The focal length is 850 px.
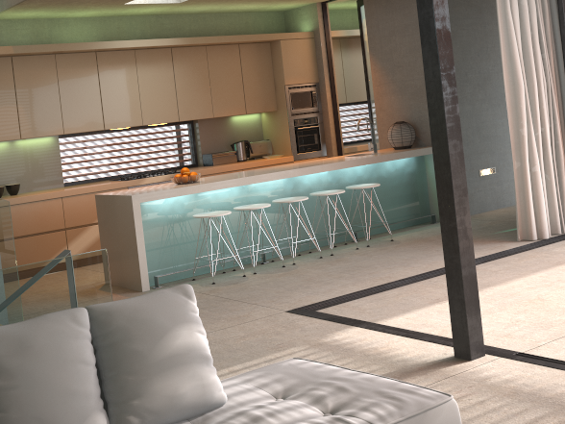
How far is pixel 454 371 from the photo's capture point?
15.8ft

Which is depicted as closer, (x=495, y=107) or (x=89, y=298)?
(x=89, y=298)

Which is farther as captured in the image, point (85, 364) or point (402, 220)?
point (402, 220)

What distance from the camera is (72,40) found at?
1015 cm

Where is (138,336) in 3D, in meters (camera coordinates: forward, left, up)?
(3.23, 0.54, -0.47)

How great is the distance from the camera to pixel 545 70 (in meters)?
8.54

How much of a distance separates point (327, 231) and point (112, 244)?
2.45 metres

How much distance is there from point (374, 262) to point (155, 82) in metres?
3.93

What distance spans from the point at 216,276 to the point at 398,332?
2945 mm

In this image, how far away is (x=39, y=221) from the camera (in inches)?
368

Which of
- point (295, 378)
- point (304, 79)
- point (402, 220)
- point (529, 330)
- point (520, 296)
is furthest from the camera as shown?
point (304, 79)

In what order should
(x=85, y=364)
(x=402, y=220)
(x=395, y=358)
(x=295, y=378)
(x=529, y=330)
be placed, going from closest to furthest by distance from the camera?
(x=85, y=364) < (x=295, y=378) < (x=395, y=358) < (x=529, y=330) < (x=402, y=220)

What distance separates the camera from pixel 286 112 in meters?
11.4

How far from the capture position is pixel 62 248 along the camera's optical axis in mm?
9532

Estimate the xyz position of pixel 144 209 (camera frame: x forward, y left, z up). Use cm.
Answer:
(805, 131, 3)

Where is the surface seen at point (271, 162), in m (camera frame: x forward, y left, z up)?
(11.27, 0.15, 0.67)

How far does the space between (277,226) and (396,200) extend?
176 centimetres

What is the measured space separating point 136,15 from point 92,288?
7.47 m

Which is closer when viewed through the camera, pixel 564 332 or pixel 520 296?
pixel 564 332

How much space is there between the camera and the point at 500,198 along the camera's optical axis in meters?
10.9

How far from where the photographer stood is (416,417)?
3.15m

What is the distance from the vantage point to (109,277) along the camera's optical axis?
12.8 ft

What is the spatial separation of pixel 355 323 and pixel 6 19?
601cm
